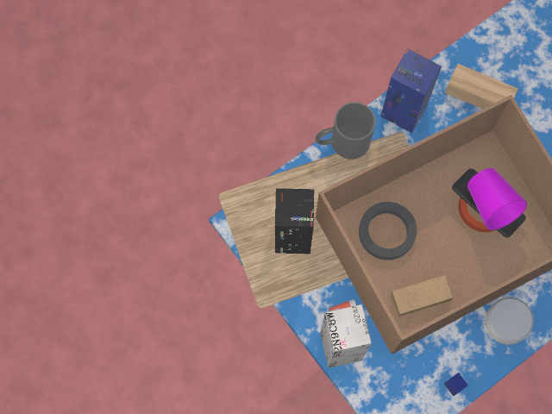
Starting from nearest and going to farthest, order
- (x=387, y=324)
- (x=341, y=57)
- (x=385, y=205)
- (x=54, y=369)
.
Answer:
(x=387, y=324) → (x=385, y=205) → (x=54, y=369) → (x=341, y=57)

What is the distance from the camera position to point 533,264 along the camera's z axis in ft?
6.72

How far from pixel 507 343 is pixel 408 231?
27.7 cm

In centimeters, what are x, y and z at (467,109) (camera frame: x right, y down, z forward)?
(38.2, -19.5, 213.9)

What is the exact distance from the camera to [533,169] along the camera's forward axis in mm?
2018

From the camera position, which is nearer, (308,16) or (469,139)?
(469,139)

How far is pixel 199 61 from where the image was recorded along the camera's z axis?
120.19 inches

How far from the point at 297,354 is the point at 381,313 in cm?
95.6

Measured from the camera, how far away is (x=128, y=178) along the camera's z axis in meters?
2.96

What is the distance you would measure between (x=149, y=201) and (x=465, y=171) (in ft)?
3.63

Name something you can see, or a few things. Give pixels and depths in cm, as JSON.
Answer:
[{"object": "mug", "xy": [351, 126], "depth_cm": 212.3}, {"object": "block", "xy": [477, 87], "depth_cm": 209.7}]

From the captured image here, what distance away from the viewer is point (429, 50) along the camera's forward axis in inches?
120.55

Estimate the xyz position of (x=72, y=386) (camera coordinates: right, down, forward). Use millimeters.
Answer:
(-532, 469, 2802)

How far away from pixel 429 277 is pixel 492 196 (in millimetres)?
203

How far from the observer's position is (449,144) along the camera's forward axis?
6.729 feet

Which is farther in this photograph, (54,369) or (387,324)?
(54,369)

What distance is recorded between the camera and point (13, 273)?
2885 mm

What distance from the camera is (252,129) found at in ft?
9.83
